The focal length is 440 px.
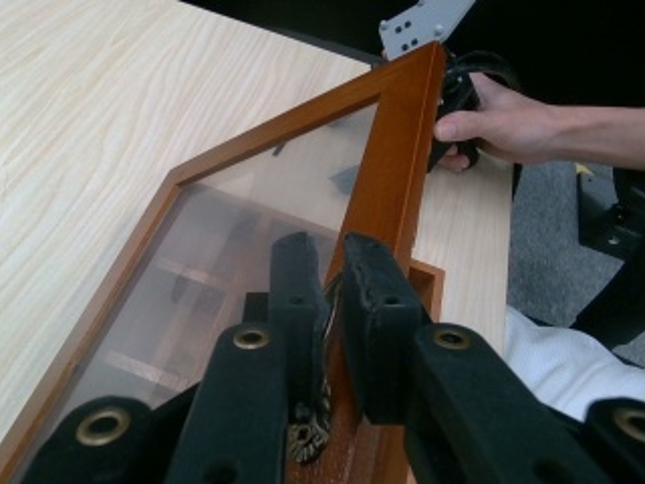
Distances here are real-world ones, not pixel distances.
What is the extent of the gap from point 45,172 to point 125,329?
183 millimetres

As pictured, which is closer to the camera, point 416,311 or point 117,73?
point 416,311

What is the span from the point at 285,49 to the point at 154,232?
30.0cm

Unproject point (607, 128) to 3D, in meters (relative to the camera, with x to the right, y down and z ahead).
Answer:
(0.225, -0.091, 0.366)

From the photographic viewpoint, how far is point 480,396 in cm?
6.2

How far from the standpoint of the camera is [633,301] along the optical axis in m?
0.495

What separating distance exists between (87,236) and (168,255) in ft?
0.319

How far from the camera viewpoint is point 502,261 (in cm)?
39.6

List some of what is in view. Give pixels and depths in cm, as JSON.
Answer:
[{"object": "small brass fitting", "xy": [301, 434], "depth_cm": 8.6}]

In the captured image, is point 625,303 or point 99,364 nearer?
point 99,364

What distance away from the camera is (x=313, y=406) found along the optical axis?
0.084 metres

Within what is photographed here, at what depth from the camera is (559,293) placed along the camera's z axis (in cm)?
124.2

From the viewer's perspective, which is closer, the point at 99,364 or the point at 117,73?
the point at 99,364

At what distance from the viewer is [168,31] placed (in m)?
0.466

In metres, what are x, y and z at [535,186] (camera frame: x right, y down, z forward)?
(0.670, -0.176, 1.447)

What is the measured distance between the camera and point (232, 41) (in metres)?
0.481

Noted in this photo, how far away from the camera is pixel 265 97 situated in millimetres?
443

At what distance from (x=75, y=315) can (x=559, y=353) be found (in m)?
0.386
